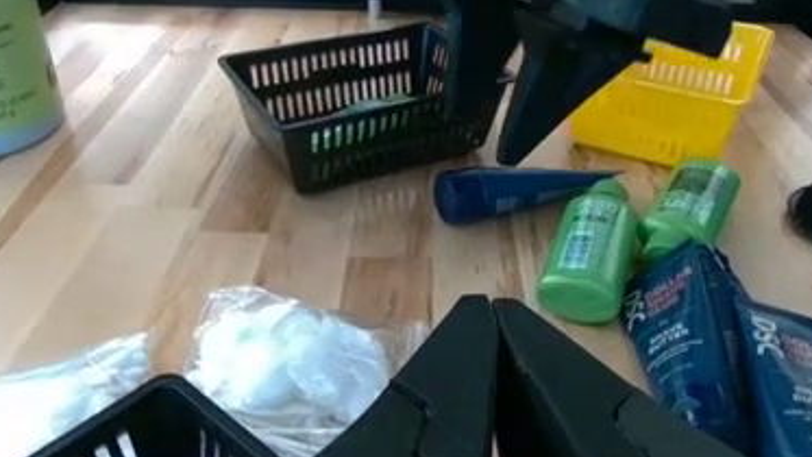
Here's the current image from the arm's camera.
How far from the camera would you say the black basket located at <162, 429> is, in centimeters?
21.7 cm
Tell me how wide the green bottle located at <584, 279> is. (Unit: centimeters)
3.7 cm
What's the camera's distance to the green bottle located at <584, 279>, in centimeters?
31.1 cm
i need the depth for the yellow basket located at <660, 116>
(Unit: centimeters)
42.9 cm
